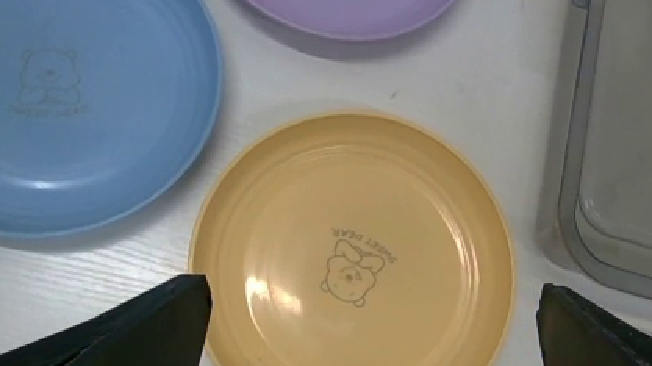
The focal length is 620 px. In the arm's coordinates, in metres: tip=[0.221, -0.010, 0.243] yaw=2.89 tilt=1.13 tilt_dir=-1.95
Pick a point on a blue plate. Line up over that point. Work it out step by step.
Blue plate: pixel (58, 66)
Spot straight below the gripper: (284, 338)
Error right in the image ≈ -0.142 m
Error up in the image ≈ 0.158 m
Image right, in the arm's axes = (cos(yaw), sin(yaw)) = (cos(2.89), sin(2.89)) = (-0.969, 0.249)
Image up, in the arm's axes = (-sin(yaw), cos(yaw)) = (-0.249, -0.969)
Move = error right × image right + error up × image up = -0.142 × (-0.969, 0.249) + 0.158 × (-0.249, -0.969) = (0.098, -0.188) m
Target = tip + move = (0.221, -0.010) + (0.098, -0.188) = (0.319, -0.198) m
Distance to move = √(0.098² + (-0.188)²) = 0.212 m
Lined up before the move (within 0.02 m)? 0.212 ≥ 0.02, so no
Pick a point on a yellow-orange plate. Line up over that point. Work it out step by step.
Yellow-orange plate: pixel (354, 251)
Spot straight below the gripper: (284, 338)
Error right in the image ≈ 0.041 m
Error up in the image ≈ 0.055 m
Image right, in the arm's axes = (cos(yaw), sin(yaw)) = (cos(2.89), sin(2.89)) = (-0.969, 0.249)
Image up, in the arm's axes = (-sin(yaw), cos(yaw)) = (-0.249, -0.969)
Move = error right × image right + error up × image up = 0.041 × (-0.969, 0.249) + 0.055 × (-0.249, -0.969) = (-0.053, -0.043) m
Target = tip + move = (0.221, -0.010) + (-0.053, -0.043) = (0.168, -0.053) m
Distance to move = √((-0.053)² + (-0.043)²) = 0.068 m
Lined up before the move (within 0.02 m)? 0.068 ≥ 0.02, so no
